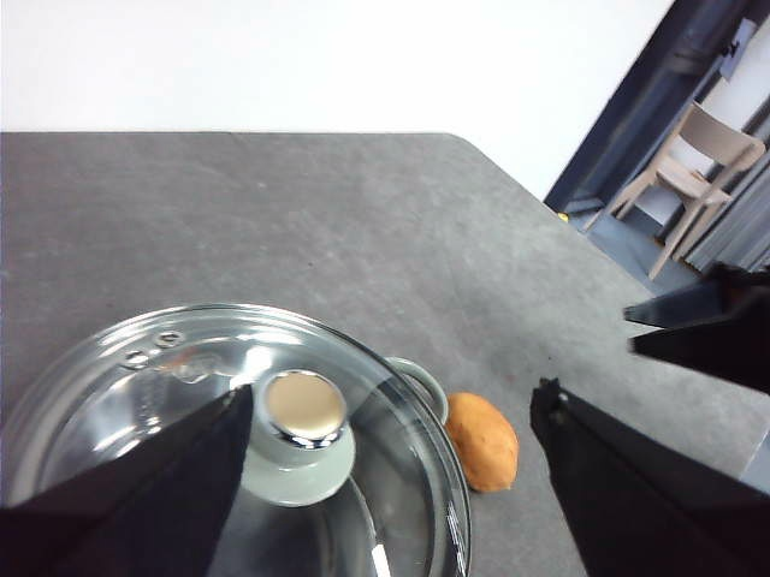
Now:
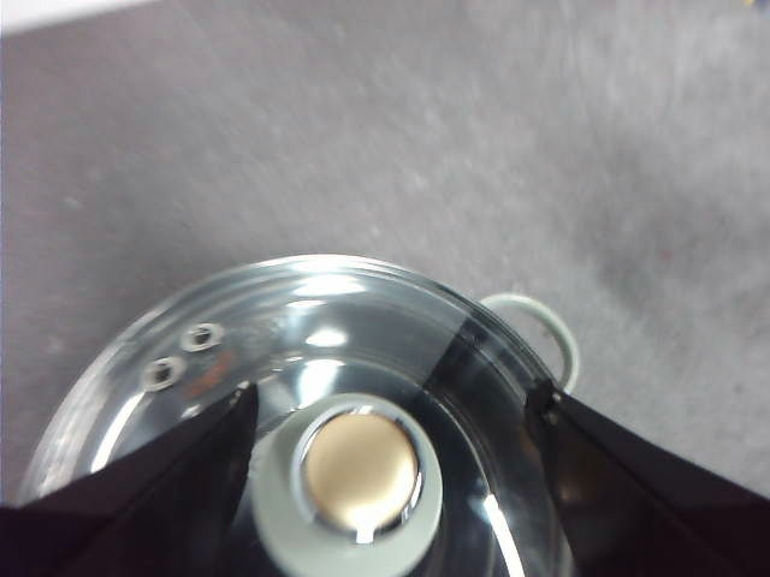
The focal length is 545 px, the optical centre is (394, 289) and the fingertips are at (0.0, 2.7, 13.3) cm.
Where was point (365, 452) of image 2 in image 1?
[309, 396]
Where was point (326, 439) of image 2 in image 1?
[282, 385]
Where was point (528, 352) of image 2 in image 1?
[420, 399]
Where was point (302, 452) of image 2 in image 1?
[264, 391]
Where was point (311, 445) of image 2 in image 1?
[270, 387]
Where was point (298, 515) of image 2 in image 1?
[263, 430]
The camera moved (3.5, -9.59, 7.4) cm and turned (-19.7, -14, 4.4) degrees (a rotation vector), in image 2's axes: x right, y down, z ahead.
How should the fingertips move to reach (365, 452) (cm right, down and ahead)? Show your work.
Same point in image 1: (309, 396)
Lens distortion: small
Without the rotation = (309, 396) rotated by (19.7, 14, -4.4) degrees = (445, 207)
Disparity in y = 207 - 452 = -245 px
Pixels from centre = 207 - 289 = -82 px
Depth = (focal length · move down - pixels from centre · move ahead) / disparity = (545 · (-9.59) - (-82) · 7.4) / (-245) = (-5226.55 - (-606.8)) / (-245) = -4619.75 / (-245) = 18.9 cm
Right of the camera = (x - centre x) · depth / focal length = (365 - 394) · 18.9 / 545 = -1.0 cm
Down from the camera = (y - centre y) · depth / focal length = (452 - 289) · 18.9 / 545 = 5.7 cm
Offset = (right, down, depth) - fingertips = (-1.0, 5.7, 18.9) - (0.0, 2.7, 13.3) = (-1.0, 3.0, 5.6) cm
If I closed now, would that point be between the fingertips? no
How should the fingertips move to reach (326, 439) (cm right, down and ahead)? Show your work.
Same point in image 1: (282, 385)
Lens distortion: small
Without the rotation = (282, 385) rotated by (19.7, 14, -4.4) degrees = (418, 198)
Disparity in y = 198 - 439 = -241 px
Pixels from centre = 198 - 289 = -91 px
Depth = (focal length · move down - pixels from centre · move ahead) / disparity = (545 · (-9.59) - (-91) · 7.4) / (-241) = (-5226.55 - (-673.4)) / (-241) = -4553.15 / (-241) = 18.9 cm
Right of the camera = (x - centre x) · depth / focal length = (326 - 394) · 18.9 / 545 = -2.4 cm
Down from the camera = (y - centre y) · depth / focal length = (439 - 289) · 18.9 / 545 = 5.2 cm
Offset = (right, down, depth) - fingertips = (-2.4, 5.2, 18.9) - (0.0, 2.7, 13.3) = (-2.4, 2.5, 5.6) cm
If I closed now, would that point be between the fingertips? no
